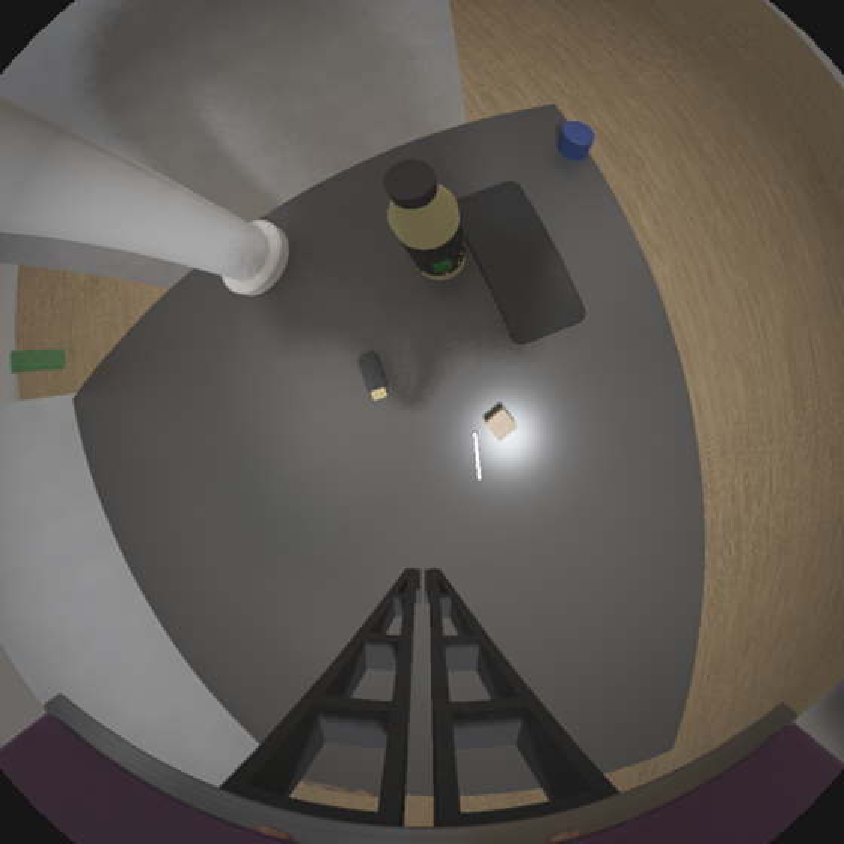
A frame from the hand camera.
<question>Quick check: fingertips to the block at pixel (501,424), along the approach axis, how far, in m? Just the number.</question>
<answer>0.172</answer>
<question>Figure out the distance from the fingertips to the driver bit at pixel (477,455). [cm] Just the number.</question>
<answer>20.5</answer>
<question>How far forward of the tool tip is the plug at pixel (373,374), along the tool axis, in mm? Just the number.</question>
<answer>198</answer>
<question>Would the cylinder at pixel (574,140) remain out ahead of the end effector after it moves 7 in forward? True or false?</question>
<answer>False.</answer>
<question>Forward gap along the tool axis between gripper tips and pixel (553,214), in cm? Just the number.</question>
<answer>15.2</answer>
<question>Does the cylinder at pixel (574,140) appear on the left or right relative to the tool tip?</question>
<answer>right</answer>
